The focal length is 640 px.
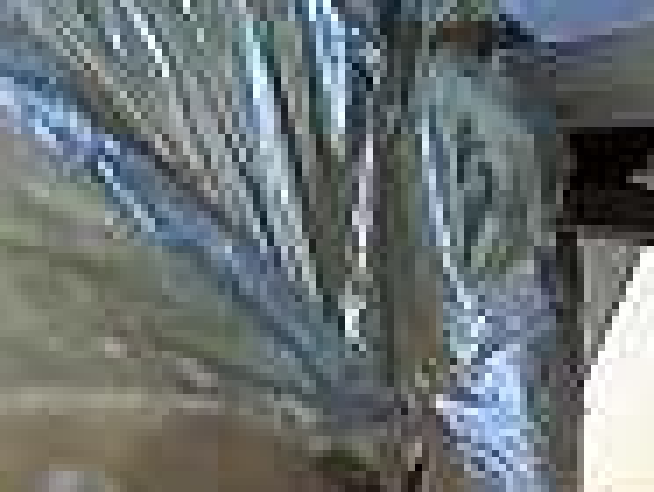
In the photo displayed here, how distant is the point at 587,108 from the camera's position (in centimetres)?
18.1

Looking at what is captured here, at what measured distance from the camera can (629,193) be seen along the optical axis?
0.182m

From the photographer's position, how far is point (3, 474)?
9.5 centimetres

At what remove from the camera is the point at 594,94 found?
0.180 metres

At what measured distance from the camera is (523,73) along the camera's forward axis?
7.36 inches

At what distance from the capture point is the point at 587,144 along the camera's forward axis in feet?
0.620

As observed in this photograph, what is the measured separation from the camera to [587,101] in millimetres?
181

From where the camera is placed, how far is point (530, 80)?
185mm
